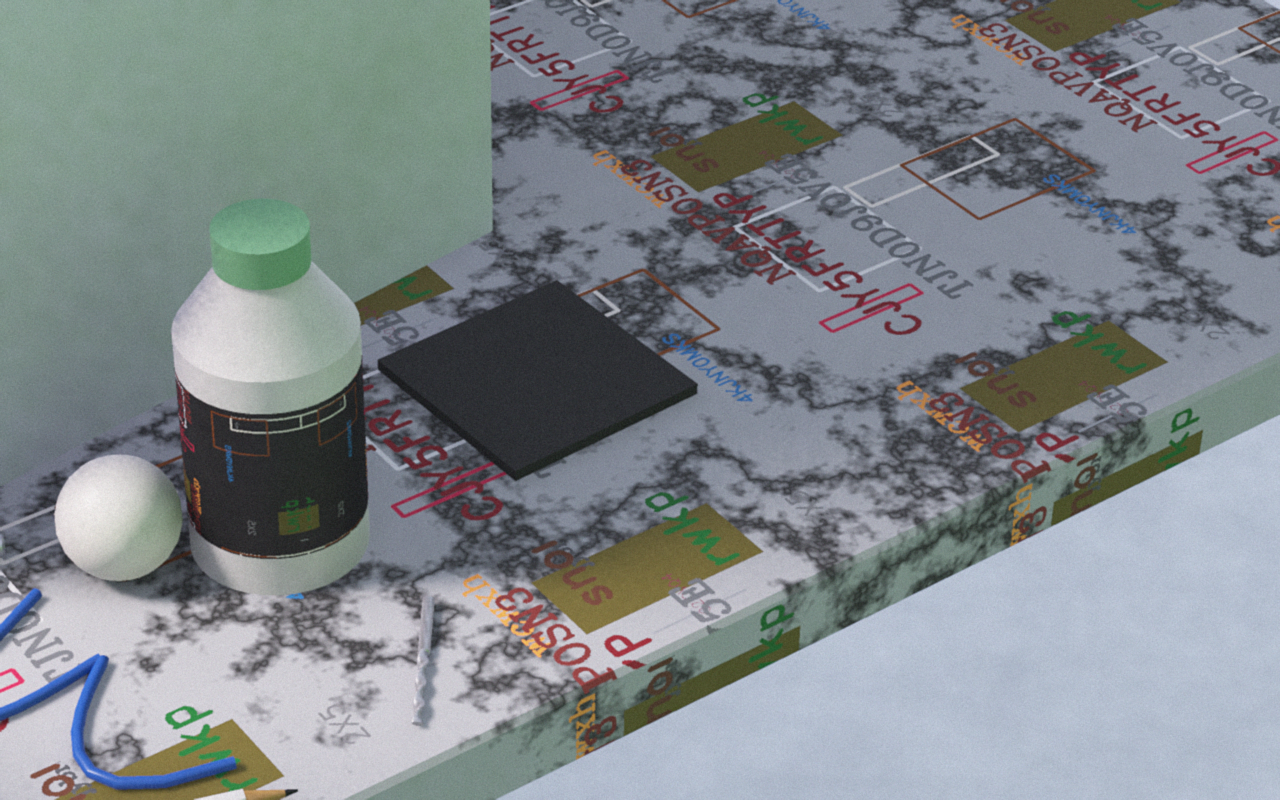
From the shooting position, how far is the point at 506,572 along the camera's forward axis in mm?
1019

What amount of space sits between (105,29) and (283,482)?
152 millimetres

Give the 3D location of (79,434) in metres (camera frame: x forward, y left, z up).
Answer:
(1.065, 0.188, -0.012)

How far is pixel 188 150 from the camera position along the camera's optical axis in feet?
3.418

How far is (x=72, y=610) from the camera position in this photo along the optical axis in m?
1.000

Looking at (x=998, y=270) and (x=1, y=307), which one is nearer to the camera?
(x=1, y=307)

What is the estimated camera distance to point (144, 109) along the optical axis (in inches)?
40.13

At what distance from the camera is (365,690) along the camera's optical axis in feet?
3.192

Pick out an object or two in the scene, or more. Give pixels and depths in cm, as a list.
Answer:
- ball (118, 517): 98.6 cm

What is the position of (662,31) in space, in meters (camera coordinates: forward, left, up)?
(1.291, -0.009, 0.149)

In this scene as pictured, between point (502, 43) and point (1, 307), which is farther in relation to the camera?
point (502, 43)

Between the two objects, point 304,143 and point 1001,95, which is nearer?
point 304,143

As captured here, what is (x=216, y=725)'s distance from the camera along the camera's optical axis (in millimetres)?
959

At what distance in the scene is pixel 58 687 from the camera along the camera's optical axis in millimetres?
968

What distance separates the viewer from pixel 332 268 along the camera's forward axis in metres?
1.119

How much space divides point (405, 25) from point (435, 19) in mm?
14

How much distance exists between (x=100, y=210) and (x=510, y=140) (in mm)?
237

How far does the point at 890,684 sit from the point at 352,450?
1.342 meters
